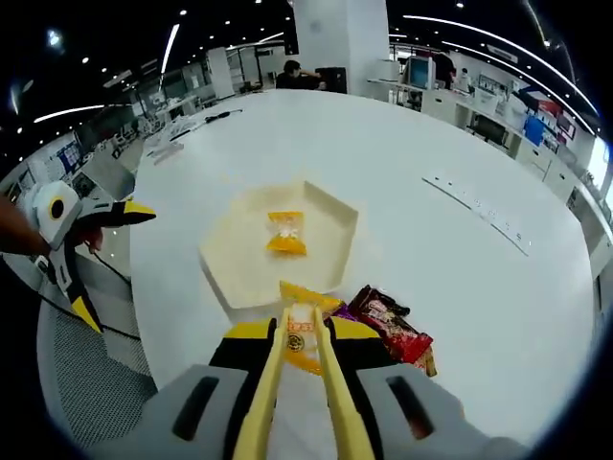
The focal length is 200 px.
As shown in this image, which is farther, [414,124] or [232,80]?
[232,80]

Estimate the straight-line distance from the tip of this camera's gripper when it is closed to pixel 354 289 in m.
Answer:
0.113

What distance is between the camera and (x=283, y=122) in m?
0.666

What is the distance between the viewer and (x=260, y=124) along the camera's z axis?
693mm

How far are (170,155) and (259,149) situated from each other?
41.9 centimetres

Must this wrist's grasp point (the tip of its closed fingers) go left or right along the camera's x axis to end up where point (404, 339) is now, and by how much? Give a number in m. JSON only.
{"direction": "right", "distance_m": 0.086}

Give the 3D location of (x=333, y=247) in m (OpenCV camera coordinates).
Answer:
(0.040, 0.022, 0.264)

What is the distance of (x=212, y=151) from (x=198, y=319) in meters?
0.525

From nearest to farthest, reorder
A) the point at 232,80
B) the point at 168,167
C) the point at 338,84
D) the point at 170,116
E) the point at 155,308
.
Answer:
the point at 155,308, the point at 168,167, the point at 338,84, the point at 170,116, the point at 232,80

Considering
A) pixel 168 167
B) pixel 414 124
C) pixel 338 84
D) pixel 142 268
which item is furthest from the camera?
pixel 338 84

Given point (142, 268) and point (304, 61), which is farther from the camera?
point (304, 61)

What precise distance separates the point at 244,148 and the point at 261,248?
38.8 cm

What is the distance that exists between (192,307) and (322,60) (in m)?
3.251

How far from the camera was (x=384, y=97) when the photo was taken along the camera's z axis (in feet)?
8.266

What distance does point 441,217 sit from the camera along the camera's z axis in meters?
0.289

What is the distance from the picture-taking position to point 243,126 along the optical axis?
0.696 meters

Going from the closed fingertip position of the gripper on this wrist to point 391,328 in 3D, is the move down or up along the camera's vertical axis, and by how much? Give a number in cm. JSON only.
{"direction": "down", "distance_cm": 3.9}

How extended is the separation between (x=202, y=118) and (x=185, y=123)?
120mm

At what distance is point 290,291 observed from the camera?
0.156 meters

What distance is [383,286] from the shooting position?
226 mm

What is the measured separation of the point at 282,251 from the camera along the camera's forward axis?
0.890 ft

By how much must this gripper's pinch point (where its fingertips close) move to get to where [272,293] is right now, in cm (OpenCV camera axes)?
(-4.8, 1.9, 10.3)

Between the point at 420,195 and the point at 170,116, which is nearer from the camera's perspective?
the point at 420,195

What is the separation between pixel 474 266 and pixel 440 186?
19.5 centimetres

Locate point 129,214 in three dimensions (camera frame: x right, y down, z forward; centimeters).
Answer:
(-23.1, -2.2, 19.5)

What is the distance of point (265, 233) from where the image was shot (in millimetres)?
296

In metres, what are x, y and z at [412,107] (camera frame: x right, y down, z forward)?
(1.904, -2.158, 2.687)
